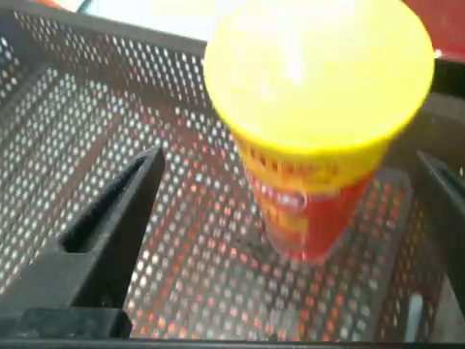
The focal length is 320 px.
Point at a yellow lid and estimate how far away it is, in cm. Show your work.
Pixel: (318, 66)
Endpoints: (204, 77), (431, 77)
Apparent size = 431 - 204 = 227 px
True size ≈ 6.5 cm
Distance from the camera = focal length · true size / apparent size = 320 · 6.5 / 227 = 9.2 cm
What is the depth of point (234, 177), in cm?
31.5
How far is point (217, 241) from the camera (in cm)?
29.0
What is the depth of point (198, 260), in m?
0.285
